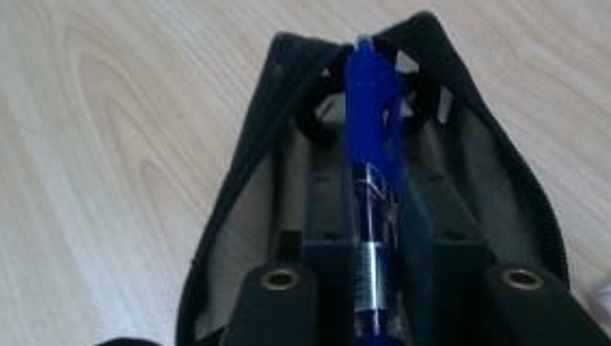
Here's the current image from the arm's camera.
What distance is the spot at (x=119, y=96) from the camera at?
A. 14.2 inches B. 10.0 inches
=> B
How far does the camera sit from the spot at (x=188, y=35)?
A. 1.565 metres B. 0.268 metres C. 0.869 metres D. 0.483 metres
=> B
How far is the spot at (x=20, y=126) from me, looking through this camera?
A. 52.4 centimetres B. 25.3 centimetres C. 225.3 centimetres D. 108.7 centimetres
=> B
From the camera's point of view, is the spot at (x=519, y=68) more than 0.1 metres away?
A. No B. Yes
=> B
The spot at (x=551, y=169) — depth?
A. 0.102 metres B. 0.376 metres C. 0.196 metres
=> C
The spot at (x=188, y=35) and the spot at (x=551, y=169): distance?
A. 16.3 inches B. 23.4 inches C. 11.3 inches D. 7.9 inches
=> D
